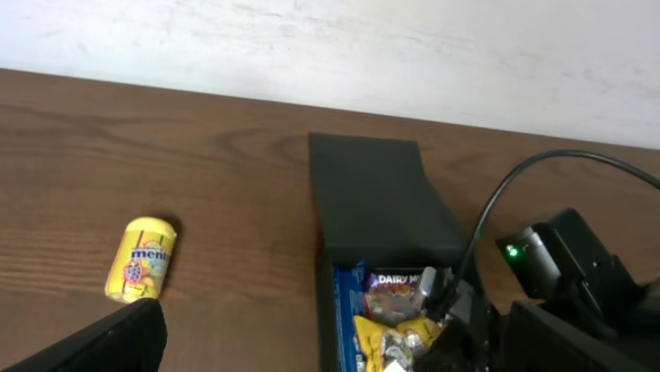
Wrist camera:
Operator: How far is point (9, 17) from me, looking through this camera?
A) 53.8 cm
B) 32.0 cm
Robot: A
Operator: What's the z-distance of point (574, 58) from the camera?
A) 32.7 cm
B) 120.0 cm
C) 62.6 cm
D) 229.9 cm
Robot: C
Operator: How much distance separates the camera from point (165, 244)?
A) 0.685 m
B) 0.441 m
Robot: B
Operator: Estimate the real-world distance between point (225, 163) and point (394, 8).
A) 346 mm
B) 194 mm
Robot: A
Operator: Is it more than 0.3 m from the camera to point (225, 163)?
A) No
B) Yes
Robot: B
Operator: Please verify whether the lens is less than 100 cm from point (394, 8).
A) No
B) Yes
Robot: B
